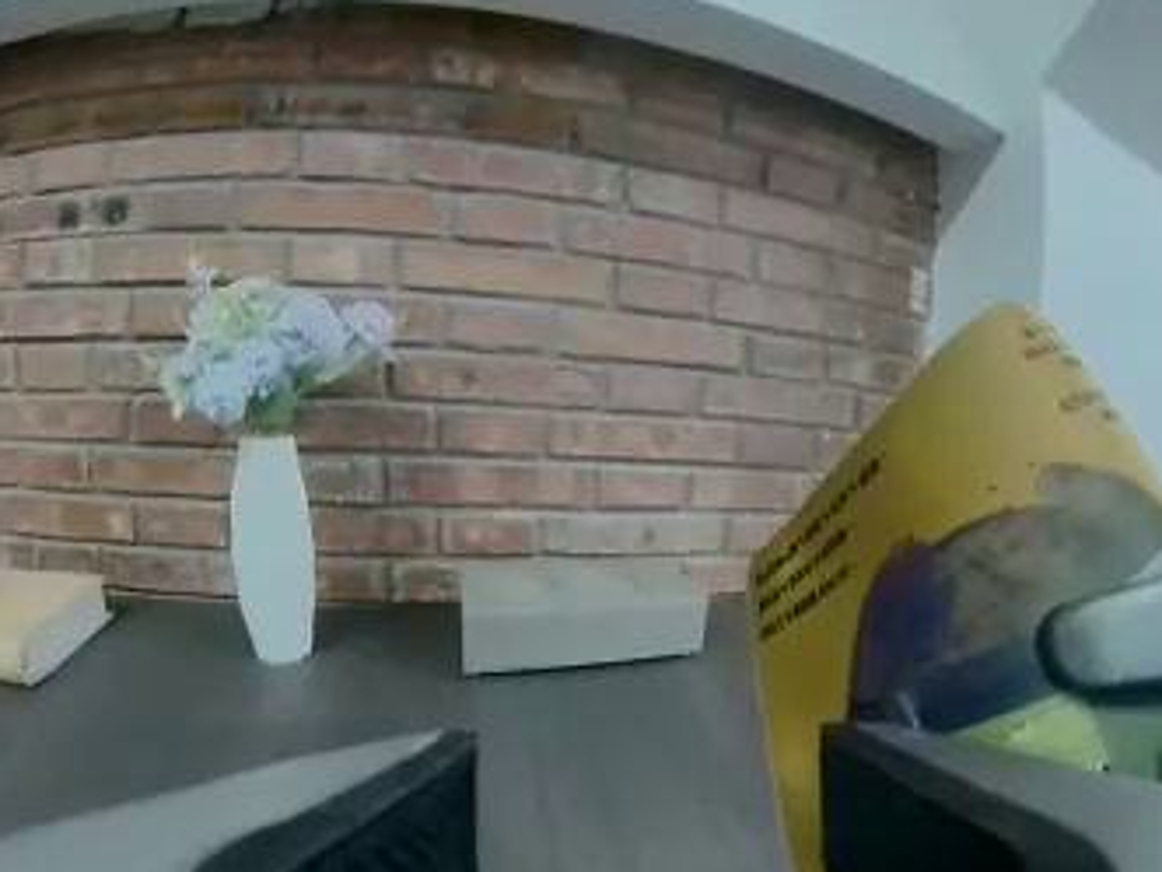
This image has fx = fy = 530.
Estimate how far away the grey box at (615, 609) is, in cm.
51.3
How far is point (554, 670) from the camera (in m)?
0.493
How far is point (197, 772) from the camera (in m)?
0.281
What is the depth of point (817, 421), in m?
0.699
